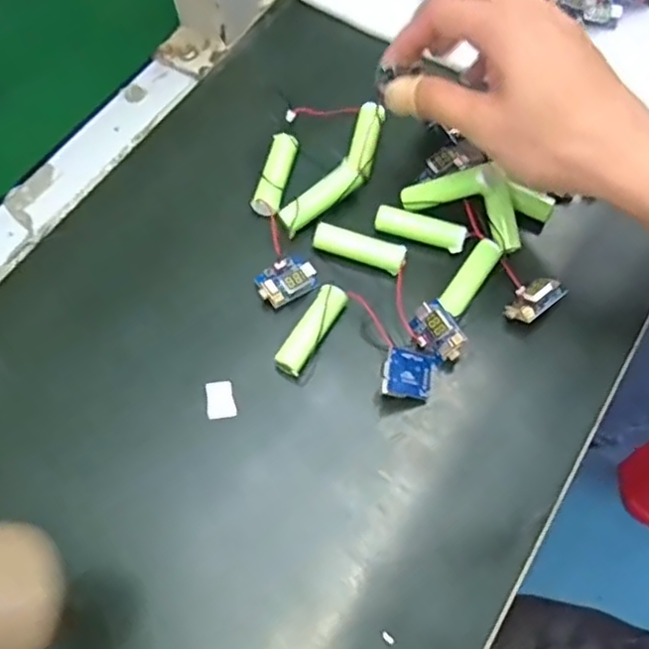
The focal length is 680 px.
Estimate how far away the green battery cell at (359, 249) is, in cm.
37.0
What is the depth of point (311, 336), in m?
0.339
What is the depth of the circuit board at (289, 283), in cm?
36.1
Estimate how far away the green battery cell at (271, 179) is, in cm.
38.6
